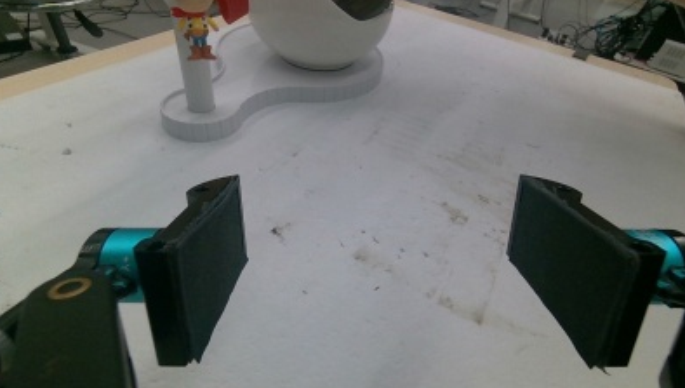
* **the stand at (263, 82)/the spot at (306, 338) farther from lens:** the stand at (263, 82)
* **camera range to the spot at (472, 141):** 322 mm
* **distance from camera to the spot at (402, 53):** 468 mm
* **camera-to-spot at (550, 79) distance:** 467 mm
